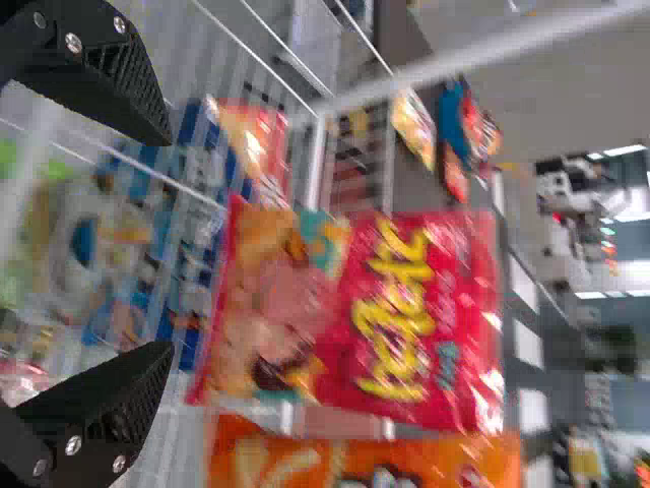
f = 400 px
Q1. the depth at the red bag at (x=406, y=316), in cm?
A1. 27.5 cm.

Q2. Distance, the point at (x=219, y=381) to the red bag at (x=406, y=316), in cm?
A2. 13.9 cm.

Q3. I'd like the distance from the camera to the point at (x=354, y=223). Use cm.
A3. 30.3 cm.

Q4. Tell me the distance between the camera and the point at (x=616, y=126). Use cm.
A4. 184.4 cm.

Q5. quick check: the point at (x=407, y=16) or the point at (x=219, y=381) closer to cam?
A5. The point at (x=219, y=381).

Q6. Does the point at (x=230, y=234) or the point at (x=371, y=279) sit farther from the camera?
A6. The point at (x=230, y=234).

